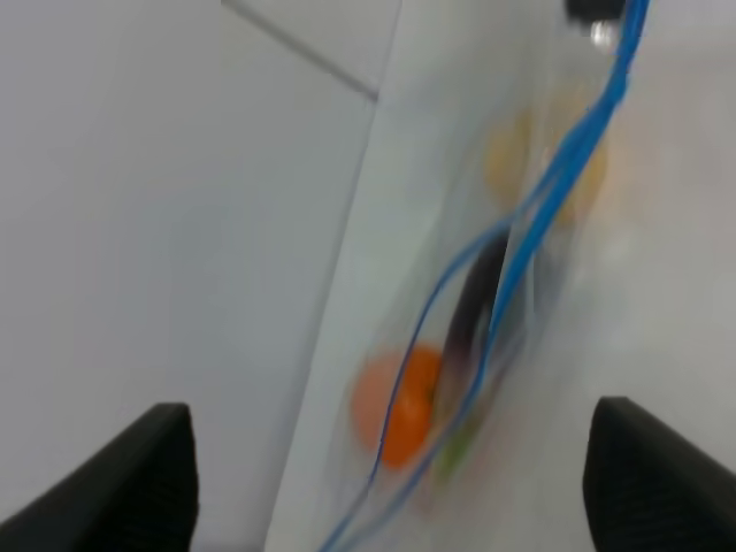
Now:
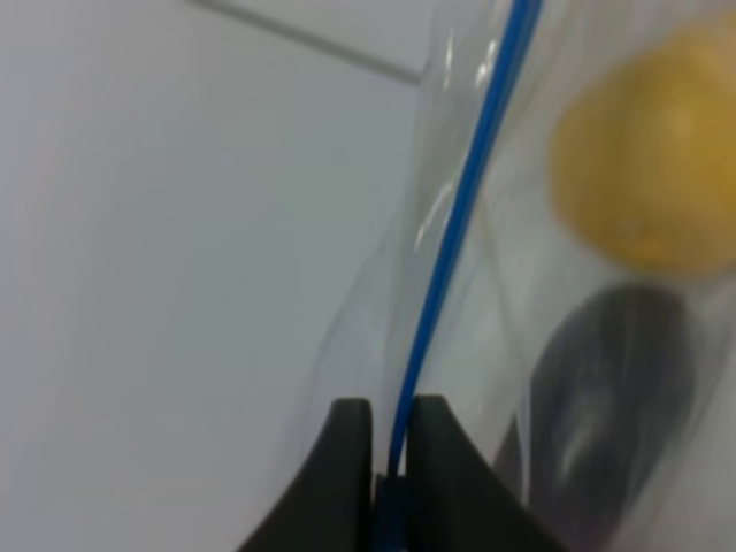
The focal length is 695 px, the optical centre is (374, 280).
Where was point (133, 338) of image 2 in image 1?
[144, 247]
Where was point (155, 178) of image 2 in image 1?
[163, 117]
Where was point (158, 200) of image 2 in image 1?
[165, 135]
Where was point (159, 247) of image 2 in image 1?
[166, 174]
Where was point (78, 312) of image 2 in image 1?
[98, 221]
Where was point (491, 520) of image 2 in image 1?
on the gripper
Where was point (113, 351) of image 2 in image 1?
[126, 256]
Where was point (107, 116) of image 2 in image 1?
[124, 58]
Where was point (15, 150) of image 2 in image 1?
[48, 76]
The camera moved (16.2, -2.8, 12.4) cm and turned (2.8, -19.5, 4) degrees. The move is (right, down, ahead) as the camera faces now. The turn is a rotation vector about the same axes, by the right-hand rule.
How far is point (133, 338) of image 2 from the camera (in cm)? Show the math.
Match in image 1: (144, 247)
Lens distortion: small
With the camera's turn undone = (144, 247) rotated by (-2.8, 19.5, -4) degrees = (388, 289)
Disparity in x = 388 - 133 = 255 px
Pixels from centre = 388 - 374 = 14 px
Depth = (focal length · move right - pixels from centre · move ahead) / disparity = (695 · 16.2 - 14 · 12.4) / 255 = (11259 - 173.6) / 255 = 11085.4 / 255 = 43.5 cm
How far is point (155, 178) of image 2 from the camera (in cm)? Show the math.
Match in image 1: (163, 117)
Lens distortion: small
With the camera's turn undone = (163, 117) rotated by (-2.8, 19.5, -4) degrees = (397, 165)
Disparity in x = 397 - 155 = 242 px
Pixels from centre = 397 - 374 = 23 px
Depth = (focal length · move right - pixels from centre · move ahead) / disparity = (695 · 16.2 - 23 · 12.4) / 242 = (11259 - 285.2) / 242 = 10973.8 / 242 = 45.3 cm
